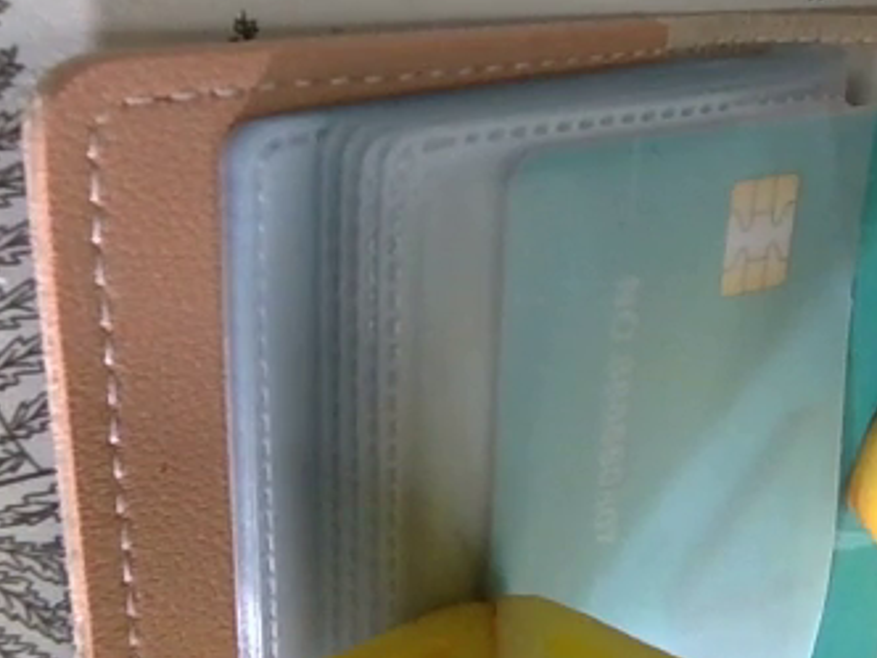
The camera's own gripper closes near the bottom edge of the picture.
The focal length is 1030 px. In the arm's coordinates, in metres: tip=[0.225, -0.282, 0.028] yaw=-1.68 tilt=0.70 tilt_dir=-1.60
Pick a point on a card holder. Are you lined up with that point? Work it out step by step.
Card holder: at (154, 434)
Going straight down, the gripper lands at: (405, 575)
Gap right in the image ≈ -0.024 m
Gap up in the image ≈ 0.030 m
Image right, in the arm's axes = (cos(yaw), sin(yaw)) = (cos(-1.68), sin(-1.68)) = (-0.109, -0.994)
Image up, in the arm's axes = (-sin(yaw), cos(yaw)) = (0.994, -0.109)
Move = gap right × image right + gap up × image up = -0.024 × (-0.109, -0.994) + 0.030 × (0.994, -0.109) = (0.032, 0.021) m
New position = tip + move = (0.225, -0.282) + (0.032, 0.021) = (0.257, -0.261) m
Distance to move = √(0.032² + 0.021²) = 0.038 m
Lined up (within 0.02 m)? 0.038 ≥ 0.02, so no
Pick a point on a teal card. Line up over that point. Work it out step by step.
Teal card: at (682, 408)
Going straight down, the gripper lands at: (405, 575)
Gap right in the image ≈ 0.022 m
Gap up in the image ≈ 0.019 m
Image right, in the arm's axes = (cos(yaw), sin(yaw)) = (cos(-1.68), sin(-1.68)) = (-0.109, -0.994)
Image up, in the arm's axes = (-sin(yaw), cos(yaw)) = (0.994, -0.109)
Move = gap right × image right + gap up × image up = 0.022 × (-0.109, -0.994) + 0.019 × (0.994, -0.109) = (0.016, -0.024) m
New position = tip + move = (0.225, -0.282) + (0.016, -0.024) = (0.241, -0.306) m
Distance to move = √(0.016² + (-0.024)²) = 0.029 m
Lined up before moving (within 0.02 m)? 0.029 ≥ 0.02, so no
